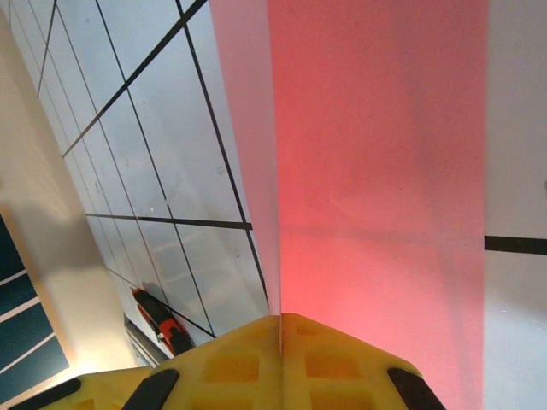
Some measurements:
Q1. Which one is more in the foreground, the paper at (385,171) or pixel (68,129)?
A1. paper at (385,171)

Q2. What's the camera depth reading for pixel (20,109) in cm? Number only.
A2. 57.2

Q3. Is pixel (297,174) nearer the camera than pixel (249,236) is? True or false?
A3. True

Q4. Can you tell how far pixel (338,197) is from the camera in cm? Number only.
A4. 11.7

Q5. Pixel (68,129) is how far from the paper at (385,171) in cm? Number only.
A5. 46.1

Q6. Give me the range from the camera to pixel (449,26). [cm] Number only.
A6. 7.4

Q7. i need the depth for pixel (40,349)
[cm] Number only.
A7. 59.4

